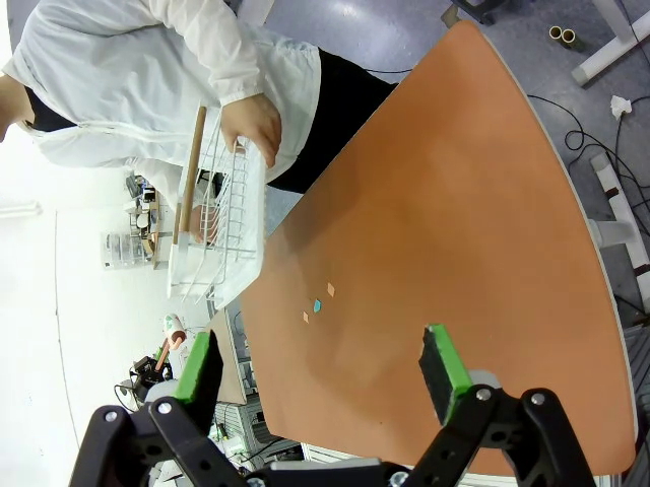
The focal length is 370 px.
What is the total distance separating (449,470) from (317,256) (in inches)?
31.16

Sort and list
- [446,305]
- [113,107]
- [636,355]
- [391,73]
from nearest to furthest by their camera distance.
[446,305], [113,107], [636,355], [391,73]

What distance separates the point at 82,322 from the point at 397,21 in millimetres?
3572

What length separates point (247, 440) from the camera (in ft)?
5.905

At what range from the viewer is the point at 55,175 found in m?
3.022

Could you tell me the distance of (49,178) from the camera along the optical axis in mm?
2992

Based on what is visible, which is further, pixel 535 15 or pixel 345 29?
pixel 345 29

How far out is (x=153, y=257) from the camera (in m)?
3.605

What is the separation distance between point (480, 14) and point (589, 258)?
1285 mm

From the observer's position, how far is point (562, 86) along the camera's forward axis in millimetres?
974

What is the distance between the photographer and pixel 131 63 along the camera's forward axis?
0.558 m

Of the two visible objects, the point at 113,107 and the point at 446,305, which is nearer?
the point at 446,305

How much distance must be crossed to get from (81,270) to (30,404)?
1.449 metres

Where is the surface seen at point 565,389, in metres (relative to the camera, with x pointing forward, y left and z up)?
(0.337, -0.274, -0.159)

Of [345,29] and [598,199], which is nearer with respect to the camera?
[598,199]

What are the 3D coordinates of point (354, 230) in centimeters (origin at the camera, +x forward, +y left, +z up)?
(71.4, -5.7, 3.9)

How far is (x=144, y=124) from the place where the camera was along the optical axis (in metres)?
0.636

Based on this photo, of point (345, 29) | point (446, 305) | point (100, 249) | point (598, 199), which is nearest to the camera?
point (446, 305)

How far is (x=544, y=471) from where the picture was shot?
2.73 inches

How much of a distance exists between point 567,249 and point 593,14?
1104 millimetres

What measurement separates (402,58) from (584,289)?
70.07 inches

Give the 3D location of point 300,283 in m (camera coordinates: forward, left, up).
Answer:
(0.952, 0.066, -0.085)

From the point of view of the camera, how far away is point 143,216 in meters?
3.600
